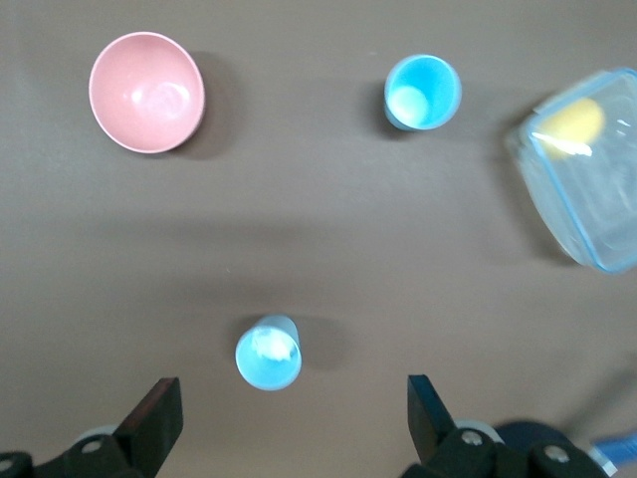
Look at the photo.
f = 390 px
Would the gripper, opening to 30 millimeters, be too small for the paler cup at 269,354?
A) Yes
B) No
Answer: A
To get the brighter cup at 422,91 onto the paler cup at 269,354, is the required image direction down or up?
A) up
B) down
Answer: B
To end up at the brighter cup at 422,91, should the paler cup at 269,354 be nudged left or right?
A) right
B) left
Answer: A
